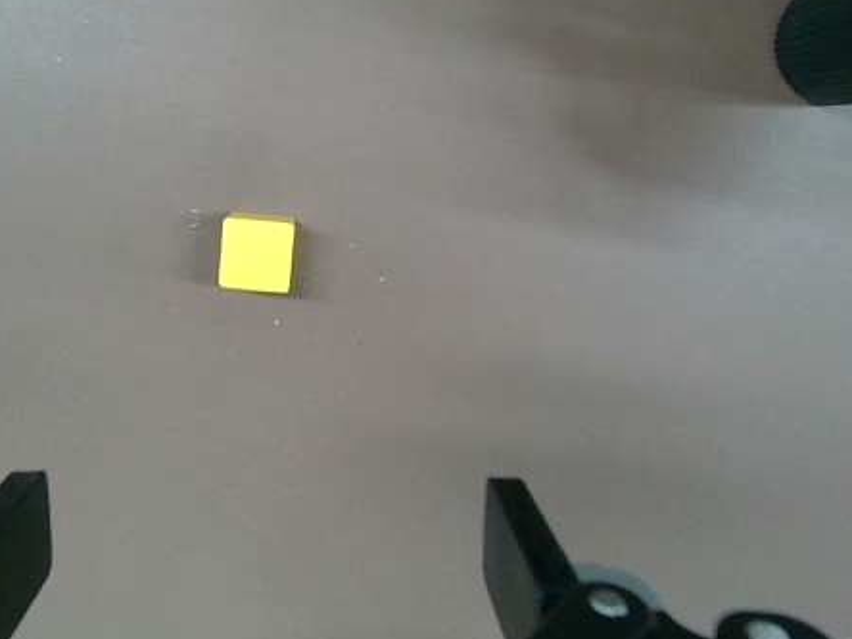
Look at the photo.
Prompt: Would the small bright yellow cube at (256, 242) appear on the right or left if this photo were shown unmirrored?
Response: Left.

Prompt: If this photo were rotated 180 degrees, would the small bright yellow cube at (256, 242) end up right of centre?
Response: Yes.

